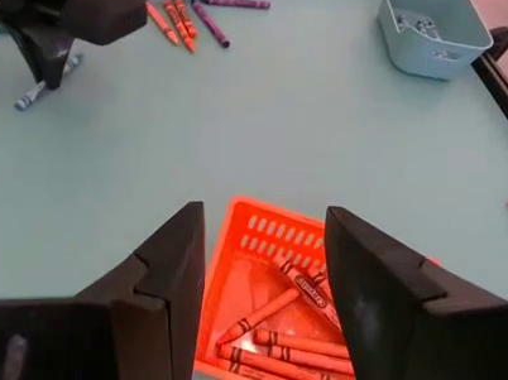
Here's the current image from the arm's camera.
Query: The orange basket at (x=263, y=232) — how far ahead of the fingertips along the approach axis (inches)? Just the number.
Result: 6.3
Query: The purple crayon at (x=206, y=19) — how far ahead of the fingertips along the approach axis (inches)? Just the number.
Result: 16.1
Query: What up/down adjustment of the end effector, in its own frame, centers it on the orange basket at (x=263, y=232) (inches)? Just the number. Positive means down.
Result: 4.0
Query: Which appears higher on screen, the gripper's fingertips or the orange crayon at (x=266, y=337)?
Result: the gripper's fingertips
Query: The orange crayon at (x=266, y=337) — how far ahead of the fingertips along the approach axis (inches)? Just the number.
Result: 4.5
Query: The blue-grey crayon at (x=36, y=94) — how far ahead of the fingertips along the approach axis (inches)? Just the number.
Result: 10.6
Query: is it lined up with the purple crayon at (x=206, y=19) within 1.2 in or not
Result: no
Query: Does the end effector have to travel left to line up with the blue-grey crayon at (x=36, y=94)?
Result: yes
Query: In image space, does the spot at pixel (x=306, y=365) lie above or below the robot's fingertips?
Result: below
